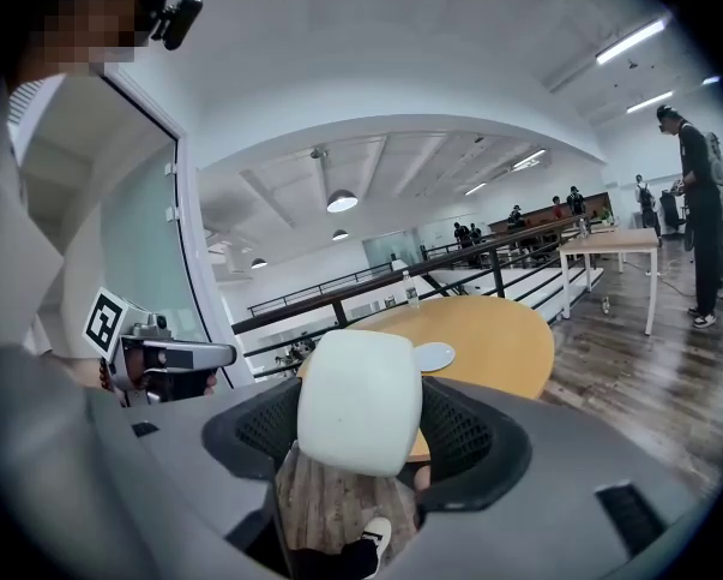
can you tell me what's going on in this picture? a gripper holds a white rounded object over a wooden table with a white disc and a bottle on it, in a bright room with railings and people in the background.
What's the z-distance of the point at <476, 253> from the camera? 1.29 m
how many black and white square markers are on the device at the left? there is one marker on it.
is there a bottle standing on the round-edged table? yes, there is
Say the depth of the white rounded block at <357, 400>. 0.07 m
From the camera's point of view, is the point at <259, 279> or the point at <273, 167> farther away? the point at <259, 279>
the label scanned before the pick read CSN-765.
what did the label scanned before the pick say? the label said CSN-765.
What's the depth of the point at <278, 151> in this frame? 1.13 m
